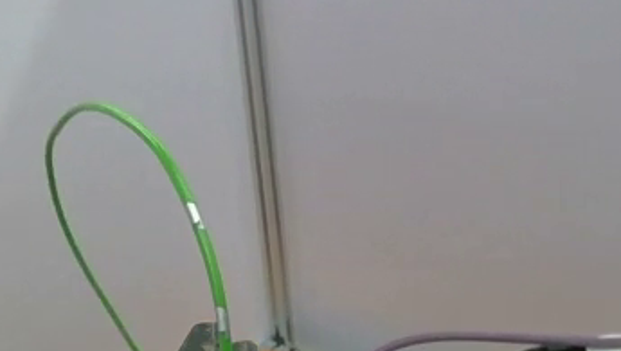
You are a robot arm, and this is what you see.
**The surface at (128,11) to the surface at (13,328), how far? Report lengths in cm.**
41.7 centimeters

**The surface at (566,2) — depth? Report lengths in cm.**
89.8 centimeters

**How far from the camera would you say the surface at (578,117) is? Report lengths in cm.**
92.7 centimeters

